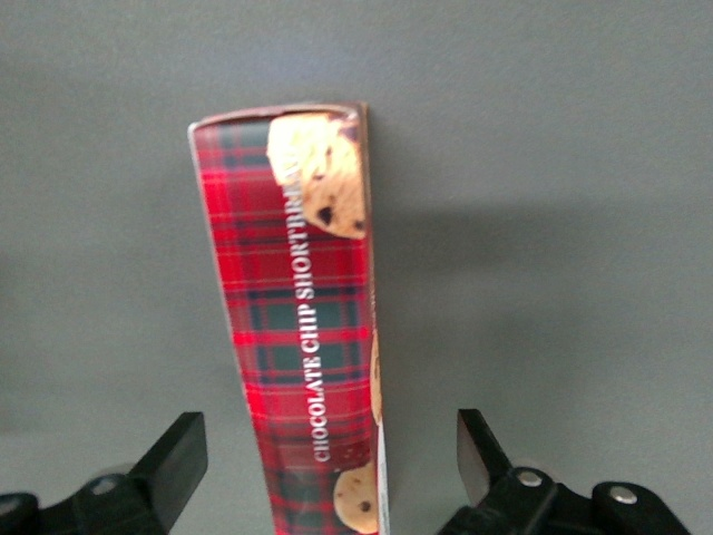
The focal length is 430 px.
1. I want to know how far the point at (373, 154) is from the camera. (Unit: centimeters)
18.4 cm
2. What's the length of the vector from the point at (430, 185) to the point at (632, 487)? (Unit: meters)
0.131 m
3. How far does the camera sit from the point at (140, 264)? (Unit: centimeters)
20.1 cm
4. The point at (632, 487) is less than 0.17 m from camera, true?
yes
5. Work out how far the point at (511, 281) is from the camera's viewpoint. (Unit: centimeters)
20.6 cm
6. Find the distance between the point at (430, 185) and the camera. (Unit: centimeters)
18.9 cm
